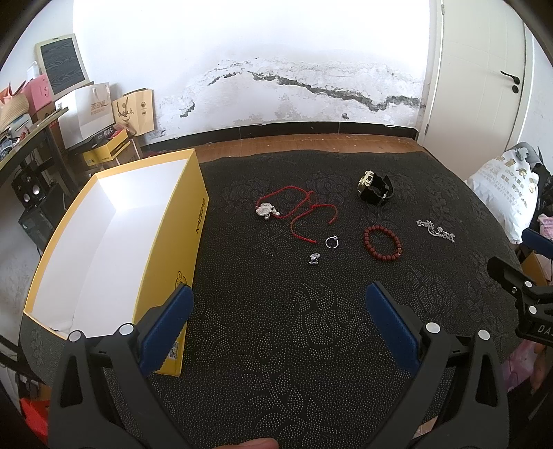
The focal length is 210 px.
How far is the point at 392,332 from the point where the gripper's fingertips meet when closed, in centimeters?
7.7

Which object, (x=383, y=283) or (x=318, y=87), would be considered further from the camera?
(x=318, y=87)

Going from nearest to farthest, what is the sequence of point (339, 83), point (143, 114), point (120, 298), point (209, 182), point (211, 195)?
1. point (120, 298)
2. point (211, 195)
3. point (209, 182)
4. point (143, 114)
5. point (339, 83)

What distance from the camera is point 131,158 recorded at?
1.183m

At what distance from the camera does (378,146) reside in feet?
4.791

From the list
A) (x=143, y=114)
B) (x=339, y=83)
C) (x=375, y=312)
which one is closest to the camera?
(x=375, y=312)

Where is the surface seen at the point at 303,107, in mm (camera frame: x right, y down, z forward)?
(202, -883, 1423)

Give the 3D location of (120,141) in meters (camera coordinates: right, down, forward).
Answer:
(-1.000, -0.530, 1.005)

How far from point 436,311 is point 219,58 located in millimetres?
1644

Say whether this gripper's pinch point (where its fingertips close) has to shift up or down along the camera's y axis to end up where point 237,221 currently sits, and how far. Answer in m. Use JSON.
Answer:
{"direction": "up", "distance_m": 0.039}

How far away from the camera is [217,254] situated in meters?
0.300

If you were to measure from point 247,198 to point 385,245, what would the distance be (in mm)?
248

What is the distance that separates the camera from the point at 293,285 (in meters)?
0.262

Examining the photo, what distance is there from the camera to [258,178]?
42.1 centimetres

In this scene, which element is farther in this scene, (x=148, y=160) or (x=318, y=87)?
(x=318, y=87)

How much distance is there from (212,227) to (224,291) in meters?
0.119

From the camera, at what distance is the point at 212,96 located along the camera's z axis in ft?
4.214

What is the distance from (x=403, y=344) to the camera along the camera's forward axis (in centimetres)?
6.4

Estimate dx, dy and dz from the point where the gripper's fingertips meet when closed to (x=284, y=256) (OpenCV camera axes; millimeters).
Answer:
(10, 10, 164)

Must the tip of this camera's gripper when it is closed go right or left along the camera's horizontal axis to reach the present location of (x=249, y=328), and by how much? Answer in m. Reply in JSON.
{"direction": "left", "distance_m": 0.033}

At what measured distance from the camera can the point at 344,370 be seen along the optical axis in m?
0.184

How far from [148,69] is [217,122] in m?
0.735

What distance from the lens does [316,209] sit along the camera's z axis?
356mm

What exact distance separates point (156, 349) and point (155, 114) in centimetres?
177.2

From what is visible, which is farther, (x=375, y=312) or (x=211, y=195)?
(x=211, y=195)

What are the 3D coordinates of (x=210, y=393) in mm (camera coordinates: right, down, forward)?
(-73, 185, 168)

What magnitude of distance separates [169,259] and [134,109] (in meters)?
1.515
